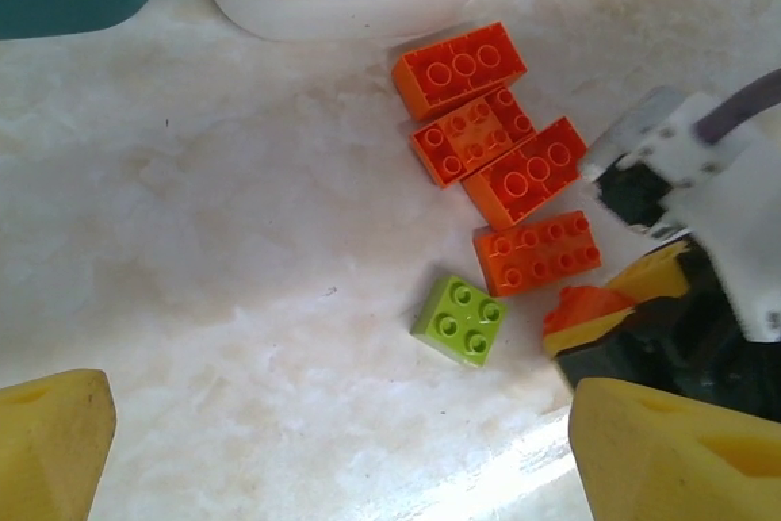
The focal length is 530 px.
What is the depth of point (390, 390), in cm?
25.0
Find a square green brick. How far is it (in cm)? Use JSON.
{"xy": [459, 318], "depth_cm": 24.4}
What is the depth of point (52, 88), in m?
0.250
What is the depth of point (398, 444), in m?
0.245
